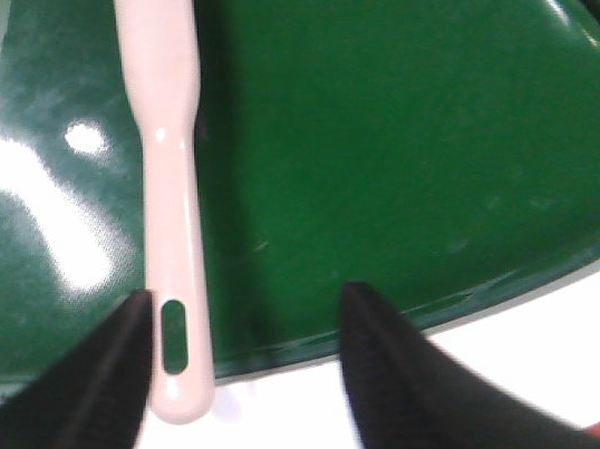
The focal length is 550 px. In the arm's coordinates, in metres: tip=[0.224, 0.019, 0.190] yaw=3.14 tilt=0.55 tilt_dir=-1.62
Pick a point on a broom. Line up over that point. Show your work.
Broom: pixel (162, 85)
Spot straight below the gripper: (227, 301)
Gap right in the image ≈ -0.034 m
Gap up in the image ≈ 0.104 m
Image right, in the arm's axes = (cos(yaw), sin(yaw)) = (cos(3.14), sin(3.14)) = (-1.000, 0.002)
Image up, in the arm's axes = (-sin(yaw), cos(yaw)) = (-0.002, -1.000)
Move = gap right · image right + gap up · image up = -0.034 · (-1.000, 0.002) + 0.104 · (-0.002, -1.000) = (0.034, -0.104) m
Goal = tip + move = (0.224, 0.019) + (0.034, -0.104) = (0.258, -0.085) m
Distance to move = √(0.034² + (-0.104)²) = 0.109 m
Lined up before moving (within 0.02 m)? 0.109 ≥ 0.02, so no
